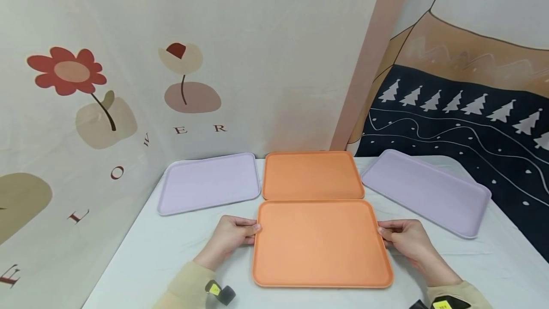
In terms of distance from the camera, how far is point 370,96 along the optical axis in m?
0.56

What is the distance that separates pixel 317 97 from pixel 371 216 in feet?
1.22

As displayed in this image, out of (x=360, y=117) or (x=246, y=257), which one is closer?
(x=246, y=257)

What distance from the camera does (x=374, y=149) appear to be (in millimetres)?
703

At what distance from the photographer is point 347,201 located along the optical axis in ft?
1.79

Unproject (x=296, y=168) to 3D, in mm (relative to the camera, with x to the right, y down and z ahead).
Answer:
(48, 53, 679)

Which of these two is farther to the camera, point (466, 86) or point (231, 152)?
point (231, 152)

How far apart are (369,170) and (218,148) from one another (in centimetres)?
51.6

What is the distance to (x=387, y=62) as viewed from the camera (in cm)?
50.2

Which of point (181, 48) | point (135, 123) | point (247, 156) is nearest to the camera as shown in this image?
point (181, 48)

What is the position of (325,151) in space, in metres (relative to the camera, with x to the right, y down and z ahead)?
(0.154, -0.012, 0.723)

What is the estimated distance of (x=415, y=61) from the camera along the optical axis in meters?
0.49

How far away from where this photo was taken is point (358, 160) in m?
0.69

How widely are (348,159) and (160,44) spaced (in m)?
0.62

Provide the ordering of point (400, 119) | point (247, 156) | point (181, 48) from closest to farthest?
point (181, 48), point (400, 119), point (247, 156)

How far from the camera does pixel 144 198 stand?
1.971ft

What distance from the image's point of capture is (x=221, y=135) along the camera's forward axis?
668 millimetres

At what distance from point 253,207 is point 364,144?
43.9cm

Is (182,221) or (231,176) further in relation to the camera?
(231,176)

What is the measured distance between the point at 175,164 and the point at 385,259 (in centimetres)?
68.5

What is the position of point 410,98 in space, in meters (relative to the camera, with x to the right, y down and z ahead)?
(0.361, -0.173, 0.568)

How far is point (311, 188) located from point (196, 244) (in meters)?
0.35

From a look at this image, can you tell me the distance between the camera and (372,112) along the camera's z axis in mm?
618
